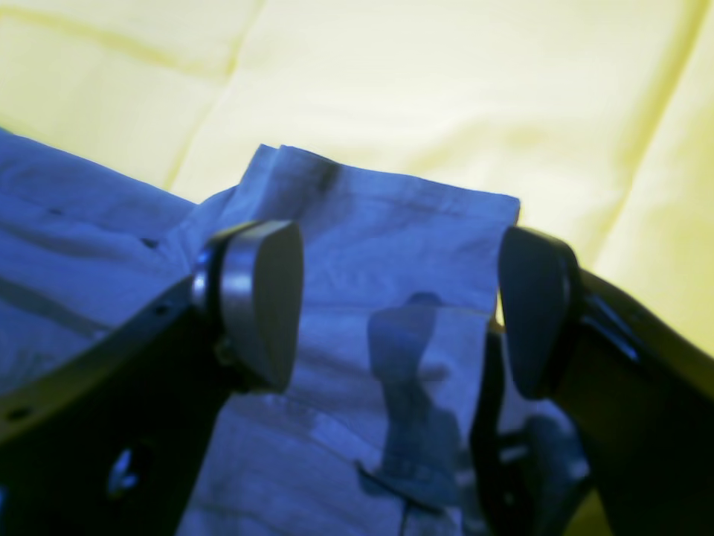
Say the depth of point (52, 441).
Roughly 5.4 cm.
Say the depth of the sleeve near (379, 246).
Roughly 21.0 cm.
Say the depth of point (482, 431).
Roughly 15.7 cm.
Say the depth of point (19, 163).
Roughly 28.0 cm.
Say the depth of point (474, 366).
Roughly 16.1 cm.
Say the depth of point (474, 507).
Roughly 15.3 cm.
